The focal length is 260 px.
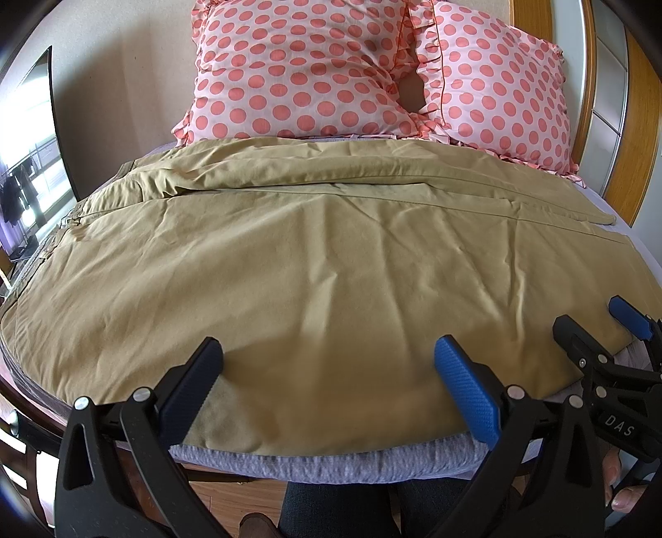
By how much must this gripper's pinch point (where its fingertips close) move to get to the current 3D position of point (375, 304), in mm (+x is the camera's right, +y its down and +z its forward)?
(24, -17, 4)

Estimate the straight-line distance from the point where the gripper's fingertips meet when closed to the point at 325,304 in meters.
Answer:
0.018

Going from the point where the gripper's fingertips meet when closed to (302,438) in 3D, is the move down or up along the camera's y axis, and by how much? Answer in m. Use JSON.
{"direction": "down", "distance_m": 0.031}

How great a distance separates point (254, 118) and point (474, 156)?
1.137ft

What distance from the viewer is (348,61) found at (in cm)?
35.0

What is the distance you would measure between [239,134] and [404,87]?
39.0cm

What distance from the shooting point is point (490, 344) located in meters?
0.113

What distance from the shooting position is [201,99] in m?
0.336

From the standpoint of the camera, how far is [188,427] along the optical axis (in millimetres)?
67

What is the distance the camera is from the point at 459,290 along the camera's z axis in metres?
0.142

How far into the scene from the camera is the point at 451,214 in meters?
0.207

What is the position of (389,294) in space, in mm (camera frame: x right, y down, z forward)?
(33, 13, 140)

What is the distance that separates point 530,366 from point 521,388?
52mm

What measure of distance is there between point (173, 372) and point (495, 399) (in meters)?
0.112

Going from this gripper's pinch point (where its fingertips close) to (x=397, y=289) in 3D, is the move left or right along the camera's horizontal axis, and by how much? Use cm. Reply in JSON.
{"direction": "right", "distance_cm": 3.9}

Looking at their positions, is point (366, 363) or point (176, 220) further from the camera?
point (176, 220)

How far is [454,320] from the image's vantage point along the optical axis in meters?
0.126

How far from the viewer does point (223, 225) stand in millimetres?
193

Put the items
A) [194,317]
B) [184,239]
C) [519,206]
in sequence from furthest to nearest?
[519,206] → [184,239] → [194,317]

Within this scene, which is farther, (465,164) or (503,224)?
(465,164)

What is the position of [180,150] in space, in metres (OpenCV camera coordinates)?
(-0.258, -0.207, 0.346)

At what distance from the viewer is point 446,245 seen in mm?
174

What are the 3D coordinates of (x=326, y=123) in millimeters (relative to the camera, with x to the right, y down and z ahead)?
(-7, -243, 369)

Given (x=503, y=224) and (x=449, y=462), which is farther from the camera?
(x=503, y=224)

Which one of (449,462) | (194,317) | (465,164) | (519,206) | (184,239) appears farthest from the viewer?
(465,164)

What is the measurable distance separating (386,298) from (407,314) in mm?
15

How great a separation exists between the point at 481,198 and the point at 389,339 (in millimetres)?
201
